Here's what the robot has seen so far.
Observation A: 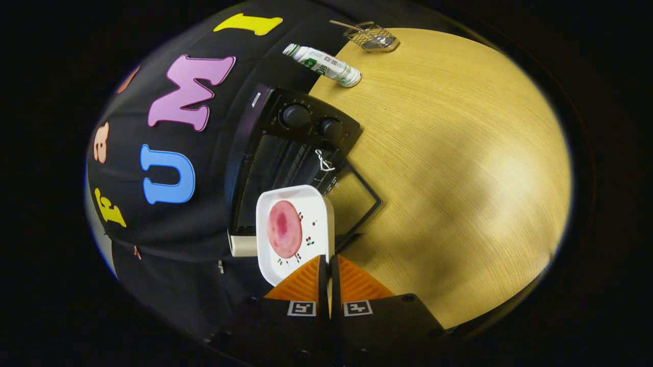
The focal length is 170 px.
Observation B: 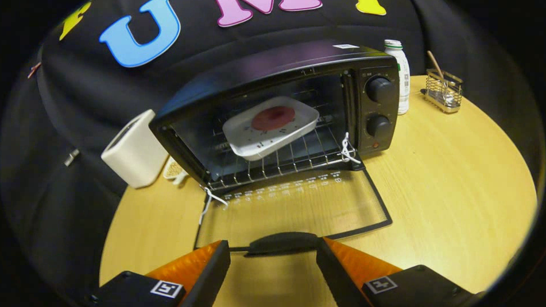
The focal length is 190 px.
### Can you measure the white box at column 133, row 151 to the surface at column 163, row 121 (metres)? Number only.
0.275

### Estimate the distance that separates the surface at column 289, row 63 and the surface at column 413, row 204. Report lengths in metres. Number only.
0.276

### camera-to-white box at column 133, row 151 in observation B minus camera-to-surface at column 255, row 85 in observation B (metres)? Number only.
0.197

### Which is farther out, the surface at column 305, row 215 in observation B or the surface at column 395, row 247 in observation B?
surface at column 305, row 215 in observation B

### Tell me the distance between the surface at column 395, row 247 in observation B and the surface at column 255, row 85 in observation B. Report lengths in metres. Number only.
0.278

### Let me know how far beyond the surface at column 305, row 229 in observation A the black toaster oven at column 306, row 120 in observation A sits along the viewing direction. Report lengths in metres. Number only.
0.033

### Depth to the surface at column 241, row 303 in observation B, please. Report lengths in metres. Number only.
0.167

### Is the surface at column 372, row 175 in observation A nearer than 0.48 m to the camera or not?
Yes.

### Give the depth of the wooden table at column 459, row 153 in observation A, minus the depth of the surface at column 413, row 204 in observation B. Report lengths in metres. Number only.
-0.032

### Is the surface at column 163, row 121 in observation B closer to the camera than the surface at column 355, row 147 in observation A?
Yes.

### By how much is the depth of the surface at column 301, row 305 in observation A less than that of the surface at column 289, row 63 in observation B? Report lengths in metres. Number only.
0.137

